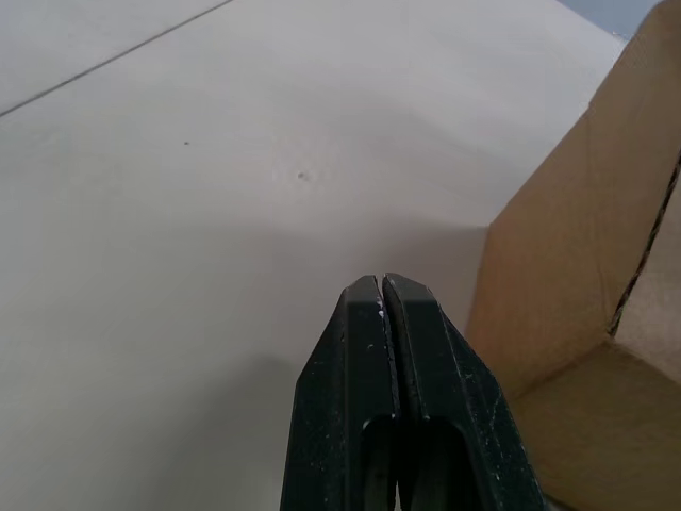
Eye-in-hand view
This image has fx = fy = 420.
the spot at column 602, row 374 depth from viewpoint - 6.5 cm
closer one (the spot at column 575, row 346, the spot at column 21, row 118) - the spot at column 575, row 346
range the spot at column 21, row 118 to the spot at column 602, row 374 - 17.0 cm
